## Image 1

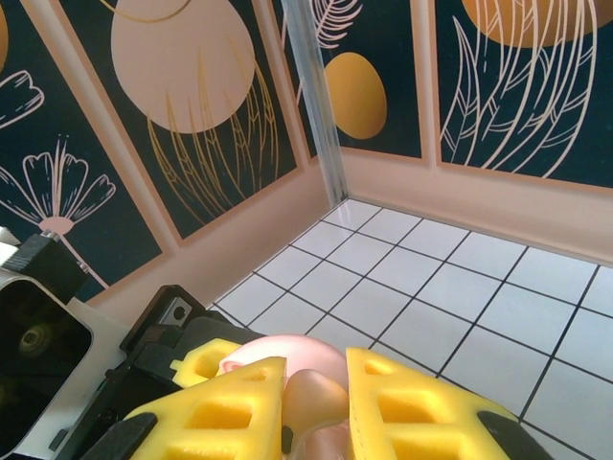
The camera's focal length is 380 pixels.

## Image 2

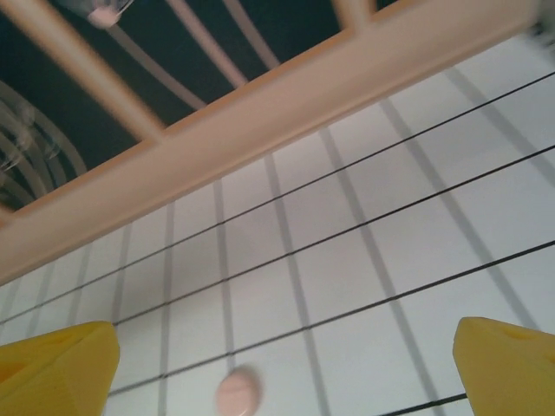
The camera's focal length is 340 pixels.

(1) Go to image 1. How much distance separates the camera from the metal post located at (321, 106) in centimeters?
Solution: 83.2 cm
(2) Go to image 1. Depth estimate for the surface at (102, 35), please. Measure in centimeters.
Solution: 54.0 cm
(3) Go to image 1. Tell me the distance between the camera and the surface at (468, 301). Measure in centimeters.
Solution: 57.4 cm
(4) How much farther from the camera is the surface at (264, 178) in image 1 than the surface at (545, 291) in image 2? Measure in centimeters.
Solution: 50.5 cm
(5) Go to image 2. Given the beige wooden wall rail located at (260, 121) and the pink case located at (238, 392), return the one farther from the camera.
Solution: The beige wooden wall rail
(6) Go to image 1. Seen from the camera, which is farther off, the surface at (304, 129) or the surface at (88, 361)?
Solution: The surface at (304, 129)
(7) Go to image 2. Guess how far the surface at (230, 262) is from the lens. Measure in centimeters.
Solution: 48.4 cm
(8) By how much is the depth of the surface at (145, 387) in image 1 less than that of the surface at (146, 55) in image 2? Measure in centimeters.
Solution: 31.2 cm
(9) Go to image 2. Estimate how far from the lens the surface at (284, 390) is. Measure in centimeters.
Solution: 35.8 cm
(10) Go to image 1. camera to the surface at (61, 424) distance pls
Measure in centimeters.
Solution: 13.4 cm
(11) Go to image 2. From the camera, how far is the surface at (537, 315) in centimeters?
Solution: 29.7 cm
